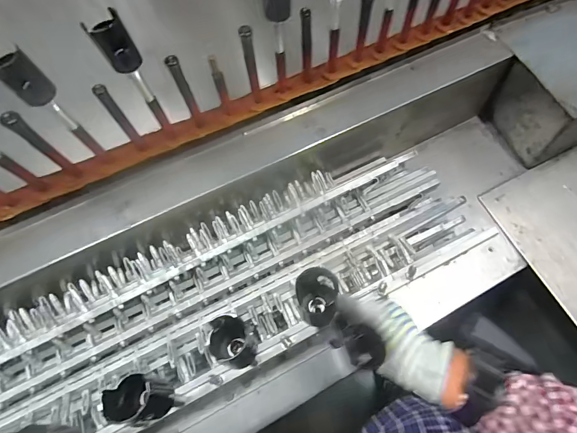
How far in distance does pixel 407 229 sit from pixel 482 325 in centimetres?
30.7

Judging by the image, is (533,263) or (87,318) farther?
(533,263)

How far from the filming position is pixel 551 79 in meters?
0.67

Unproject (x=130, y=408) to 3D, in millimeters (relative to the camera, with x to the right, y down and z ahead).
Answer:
(-142, 175, 360)

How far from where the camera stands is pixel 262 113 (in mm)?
671

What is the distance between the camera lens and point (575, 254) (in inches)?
28.09

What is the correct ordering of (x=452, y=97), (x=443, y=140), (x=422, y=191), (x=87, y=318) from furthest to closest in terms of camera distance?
1. (x=443, y=140)
2. (x=452, y=97)
3. (x=422, y=191)
4. (x=87, y=318)

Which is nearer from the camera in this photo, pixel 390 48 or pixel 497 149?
pixel 390 48

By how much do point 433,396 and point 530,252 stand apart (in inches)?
19.89

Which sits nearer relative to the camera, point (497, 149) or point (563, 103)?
point (563, 103)

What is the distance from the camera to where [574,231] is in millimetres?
735

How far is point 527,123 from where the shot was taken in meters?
0.74

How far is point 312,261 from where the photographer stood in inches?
26.32

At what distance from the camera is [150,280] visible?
2.030 feet

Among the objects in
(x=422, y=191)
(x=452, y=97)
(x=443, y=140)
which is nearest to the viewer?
(x=422, y=191)

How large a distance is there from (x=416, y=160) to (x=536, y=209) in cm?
27.4

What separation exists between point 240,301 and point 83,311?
23.5cm

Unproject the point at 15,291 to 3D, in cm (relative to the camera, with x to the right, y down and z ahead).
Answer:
(-45.2, 12.5, 67.7)

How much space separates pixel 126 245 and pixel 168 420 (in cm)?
30.8

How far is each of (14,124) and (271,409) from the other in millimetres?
571

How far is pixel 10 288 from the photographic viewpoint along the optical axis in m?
0.67

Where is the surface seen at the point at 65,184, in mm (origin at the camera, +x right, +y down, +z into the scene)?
(-353, -53, 640)

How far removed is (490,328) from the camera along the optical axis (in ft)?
1.23
